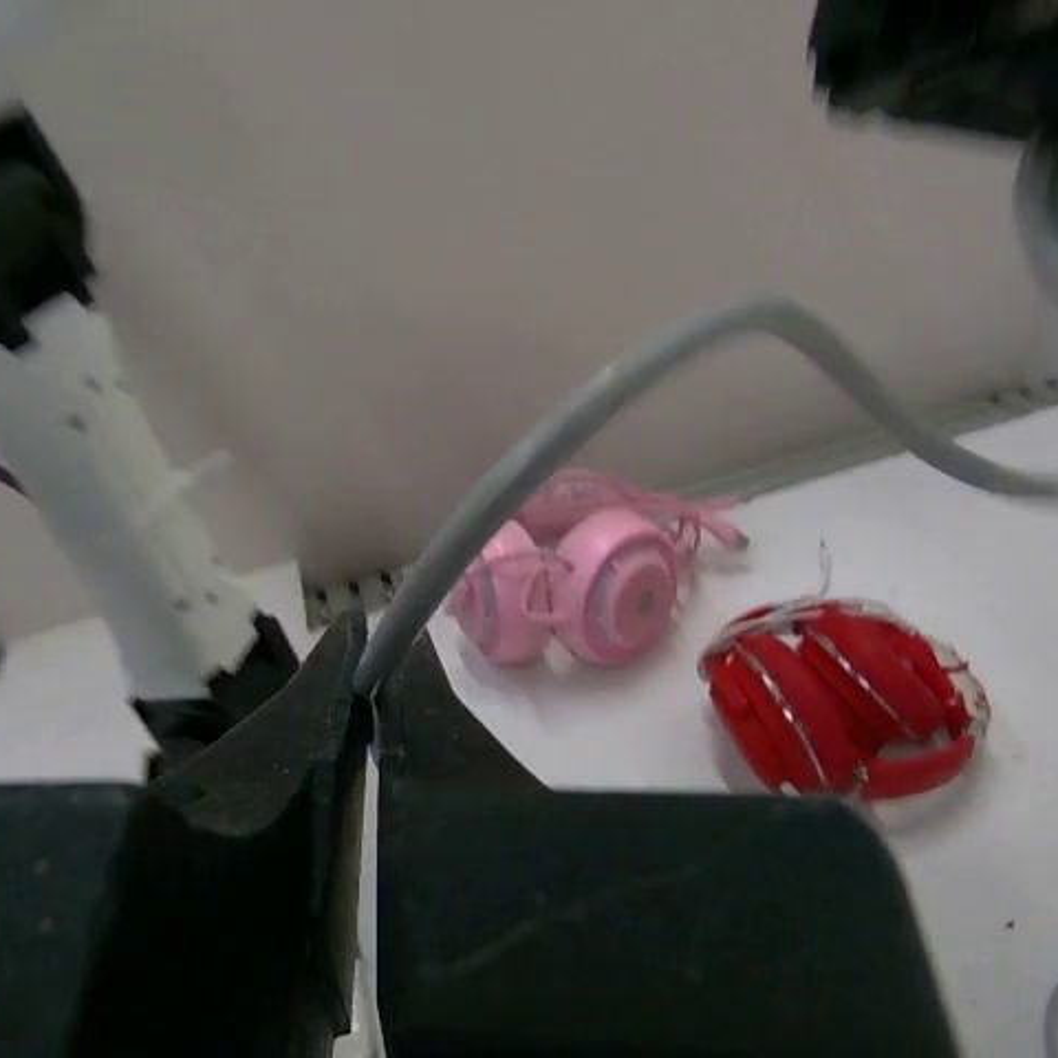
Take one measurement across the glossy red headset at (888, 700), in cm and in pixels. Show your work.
Real span ~ 14.5 cm
Endpoints: (711, 692), (989, 706)
Span in the image = sqrt((989 - 711)**2 + (706 - 692)**2) = 278 px
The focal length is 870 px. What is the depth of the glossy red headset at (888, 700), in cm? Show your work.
Depth = focal length * real span / span in the image = 870 * 14.5 / 278 = 45.4 cm
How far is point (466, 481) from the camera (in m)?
0.775
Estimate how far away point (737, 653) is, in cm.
49.2
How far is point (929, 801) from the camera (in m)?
0.463
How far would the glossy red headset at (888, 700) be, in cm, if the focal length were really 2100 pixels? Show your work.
Depth = focal length * real span / span in the image = 2100 * 14.5 / 278 = 109.5 cm
